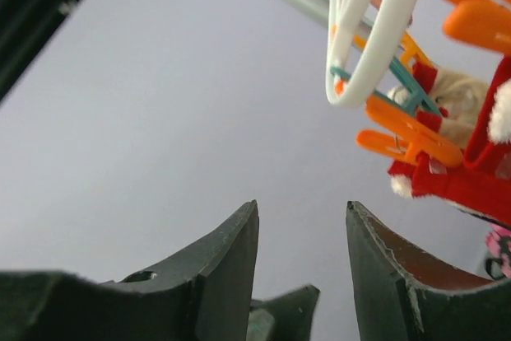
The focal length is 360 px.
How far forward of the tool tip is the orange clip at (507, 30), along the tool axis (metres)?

roughly 0.045 m

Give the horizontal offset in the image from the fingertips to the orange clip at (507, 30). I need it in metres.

right by 0.079 m

